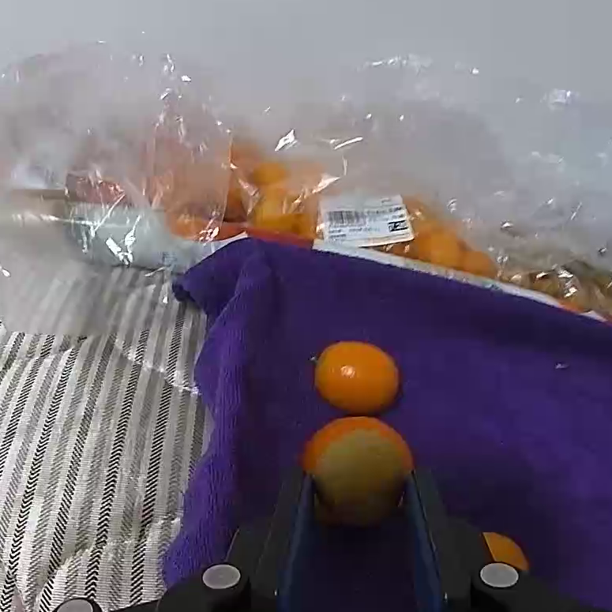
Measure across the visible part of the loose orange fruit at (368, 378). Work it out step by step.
Real span ≈ 3.7 cm
Edges: (314, 378), (399, 378)
Apparent span = 399 - 314 = 85 px
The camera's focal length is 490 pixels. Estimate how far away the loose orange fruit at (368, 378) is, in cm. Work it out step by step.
Depth = focal length * real span / apparent span = 490 * 3.7 / 85 = 21.3 cm
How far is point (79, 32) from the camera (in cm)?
25.9
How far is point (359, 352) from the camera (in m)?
0.206
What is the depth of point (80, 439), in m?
0.168
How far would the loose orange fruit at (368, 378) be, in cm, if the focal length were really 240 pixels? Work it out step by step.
Depth = focal length * real span / apparent span = 240 * 3.7 / 85 = 10.4 cm
